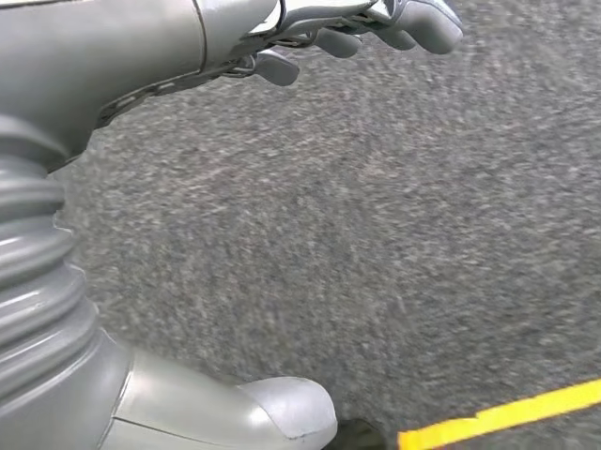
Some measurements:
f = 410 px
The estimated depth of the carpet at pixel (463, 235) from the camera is 45 cm.
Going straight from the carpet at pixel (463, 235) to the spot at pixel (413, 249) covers 6 cm.
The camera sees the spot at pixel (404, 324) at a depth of 46 cm.
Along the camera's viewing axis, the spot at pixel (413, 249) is 47 cm out.
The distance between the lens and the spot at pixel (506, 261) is 44 cm.
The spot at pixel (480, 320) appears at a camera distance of 44 cm.
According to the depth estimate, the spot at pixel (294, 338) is 49 cm from the camera.
